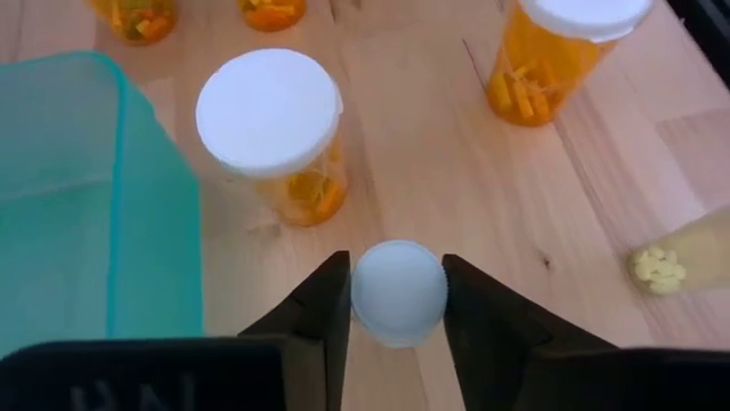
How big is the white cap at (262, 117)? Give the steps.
Real size: about 4.4 cm
Edge pixels: (218, 158), (319, 65)
Size in pixels = sqrt((319 - 218)^2 + (158 - 65)^2) = 137 px
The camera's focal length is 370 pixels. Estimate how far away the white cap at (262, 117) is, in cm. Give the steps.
Depth = focal length * real size / size in pixels = 370 * 4.4 / 137 = 11.9 cm
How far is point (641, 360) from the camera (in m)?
0.036
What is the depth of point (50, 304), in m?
0.165
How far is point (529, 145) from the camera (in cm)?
18.0
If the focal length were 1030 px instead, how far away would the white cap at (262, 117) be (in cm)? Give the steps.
Depth = focal length * real size / size in pixels = 1030 * 4.4 / 137 = 33.1 cm
